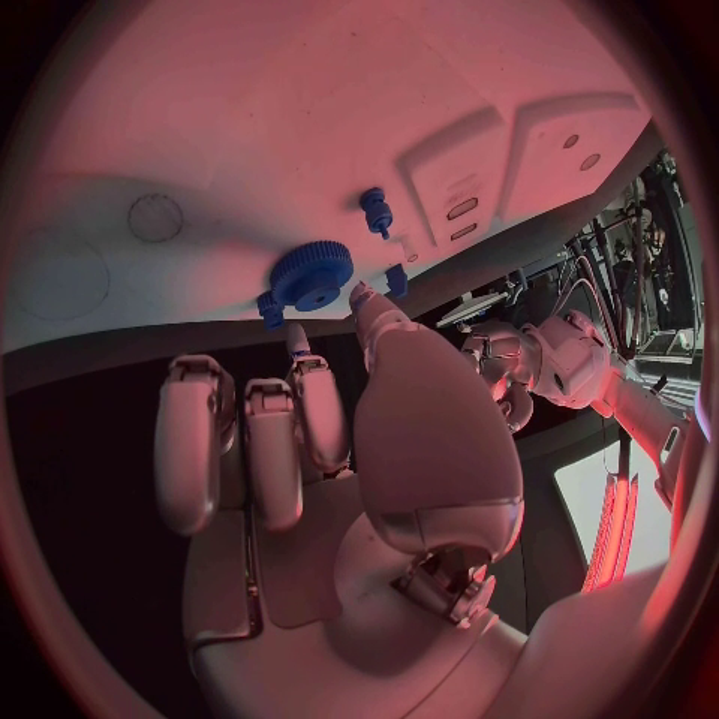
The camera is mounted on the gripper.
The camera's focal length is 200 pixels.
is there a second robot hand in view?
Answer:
yes, on the right
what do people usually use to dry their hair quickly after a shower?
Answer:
a hair dryer
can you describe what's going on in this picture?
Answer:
a pale robot hand is reaching toward some blue plastic parts on a light-coloured surface. another robot hand is visible off to the right, with cables and equipment in the background. the whole view has a reddish tint and a round, fisheye look.
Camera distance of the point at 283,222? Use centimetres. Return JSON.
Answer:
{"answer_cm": 9.0}
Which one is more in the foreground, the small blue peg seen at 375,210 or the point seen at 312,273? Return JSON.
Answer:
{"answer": "small blue peg"}
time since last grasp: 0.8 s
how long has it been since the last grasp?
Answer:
0.8 s
